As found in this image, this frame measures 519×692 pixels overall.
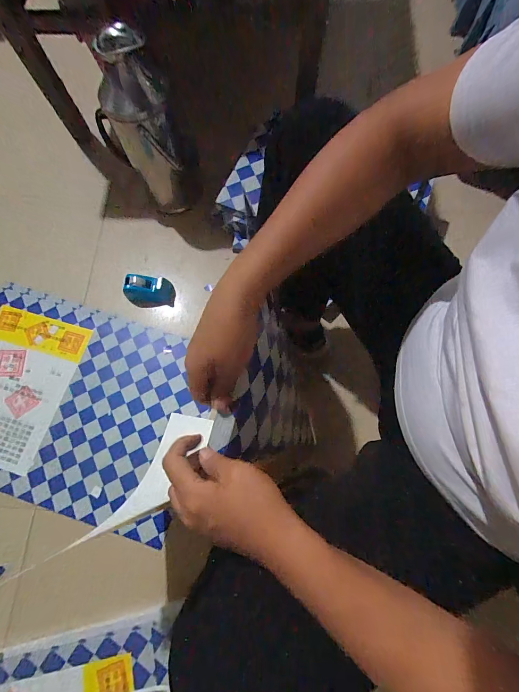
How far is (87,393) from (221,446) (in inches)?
23.06

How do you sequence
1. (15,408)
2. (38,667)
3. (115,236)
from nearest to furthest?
(38,667) < (15,408) < (115,236)

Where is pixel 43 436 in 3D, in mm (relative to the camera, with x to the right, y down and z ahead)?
(-506, 212, 762)

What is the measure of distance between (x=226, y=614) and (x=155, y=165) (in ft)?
3.377

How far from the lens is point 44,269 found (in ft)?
3.024

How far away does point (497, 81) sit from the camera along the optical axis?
0.684ft

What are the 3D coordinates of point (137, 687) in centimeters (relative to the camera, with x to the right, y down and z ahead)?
(-22.5, 62.9, 59.7)

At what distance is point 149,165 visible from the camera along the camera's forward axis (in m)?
0.811

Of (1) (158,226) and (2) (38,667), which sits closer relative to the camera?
(2) (38,667)

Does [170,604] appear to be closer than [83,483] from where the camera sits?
Yes

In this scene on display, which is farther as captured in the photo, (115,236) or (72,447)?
(115,236)

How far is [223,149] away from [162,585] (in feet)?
3.255

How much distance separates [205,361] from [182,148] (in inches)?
26.42

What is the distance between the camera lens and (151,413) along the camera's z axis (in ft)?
2.511

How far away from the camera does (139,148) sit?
0.759 m

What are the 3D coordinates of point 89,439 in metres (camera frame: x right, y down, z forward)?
(-0.394, 0.217, 0.752)

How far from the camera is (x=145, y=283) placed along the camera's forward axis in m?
0.809

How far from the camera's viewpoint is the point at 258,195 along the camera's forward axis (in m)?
0.740

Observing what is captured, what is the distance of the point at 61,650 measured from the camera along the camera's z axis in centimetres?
62.3

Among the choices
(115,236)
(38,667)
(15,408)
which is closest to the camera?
(38,667)

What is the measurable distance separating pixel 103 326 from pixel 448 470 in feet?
2.629

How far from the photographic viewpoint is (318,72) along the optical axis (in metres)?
0.575

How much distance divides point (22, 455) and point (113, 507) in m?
0.257
